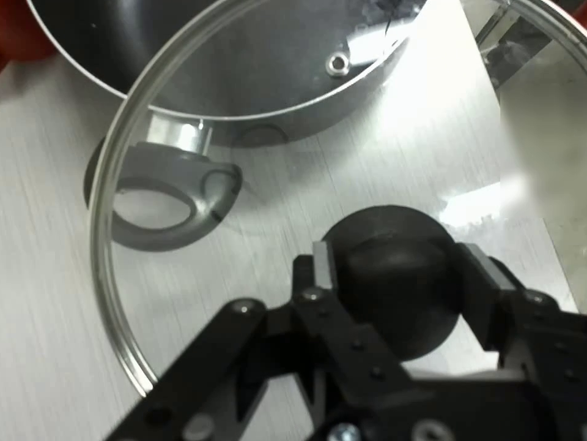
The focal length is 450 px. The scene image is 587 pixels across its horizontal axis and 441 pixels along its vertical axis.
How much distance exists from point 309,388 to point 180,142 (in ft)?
0.435

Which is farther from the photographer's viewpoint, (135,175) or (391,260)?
(135,175)

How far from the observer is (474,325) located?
5.78 inches

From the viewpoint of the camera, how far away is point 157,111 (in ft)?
0.664

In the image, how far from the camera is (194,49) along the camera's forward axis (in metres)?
0.198

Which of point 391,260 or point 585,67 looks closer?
point 391,260

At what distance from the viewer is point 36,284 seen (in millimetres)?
346

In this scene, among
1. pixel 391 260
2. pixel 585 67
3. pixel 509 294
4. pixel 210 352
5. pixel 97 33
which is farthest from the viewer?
pixel 97 33

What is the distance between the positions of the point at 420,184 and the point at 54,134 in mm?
283

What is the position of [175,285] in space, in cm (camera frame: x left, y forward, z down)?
(8.7, 33.6, 4.8)

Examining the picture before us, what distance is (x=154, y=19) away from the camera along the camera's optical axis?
1.154 ft

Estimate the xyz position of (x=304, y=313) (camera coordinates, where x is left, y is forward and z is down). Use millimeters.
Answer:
(-3, 117, 24)

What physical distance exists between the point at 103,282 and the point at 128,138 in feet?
0.214

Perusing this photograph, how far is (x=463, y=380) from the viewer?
96 mm

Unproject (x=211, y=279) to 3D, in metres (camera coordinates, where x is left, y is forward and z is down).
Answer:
(0.061, 0.334, 0.044)

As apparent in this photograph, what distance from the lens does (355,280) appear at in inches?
5.91

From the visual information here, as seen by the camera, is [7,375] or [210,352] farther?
[7,375]

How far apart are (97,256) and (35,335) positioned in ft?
0.613

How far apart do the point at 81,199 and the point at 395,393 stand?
32.5cm

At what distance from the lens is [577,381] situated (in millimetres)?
86

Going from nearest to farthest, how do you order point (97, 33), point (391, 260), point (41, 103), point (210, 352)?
point (210, 352) → point (391, 260) → point (97, 33) → point (41, 103)

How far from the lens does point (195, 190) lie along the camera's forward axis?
8.41 inches

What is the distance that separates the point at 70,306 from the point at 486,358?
1.008ft
